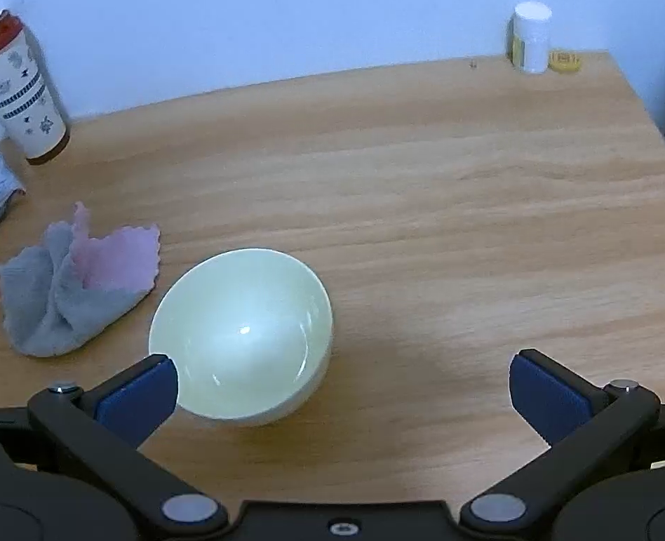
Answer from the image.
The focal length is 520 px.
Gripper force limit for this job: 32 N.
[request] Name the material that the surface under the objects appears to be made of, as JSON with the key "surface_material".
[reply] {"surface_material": "wood"}
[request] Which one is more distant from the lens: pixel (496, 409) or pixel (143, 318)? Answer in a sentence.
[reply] Depth comparison of pixel (496, 409) and pixel (143, 318): the farther is pixel (143, 318).
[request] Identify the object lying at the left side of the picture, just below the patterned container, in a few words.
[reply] A grey and pink cloth
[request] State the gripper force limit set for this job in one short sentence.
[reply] The gripper force limit is 32 N.
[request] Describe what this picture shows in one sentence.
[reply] An open gripper with dark blue pads is over a wood-grain table holding a pale bowl, a grey and pink cloth, a patterned bottle-like container and a small white jar near a pale wall.
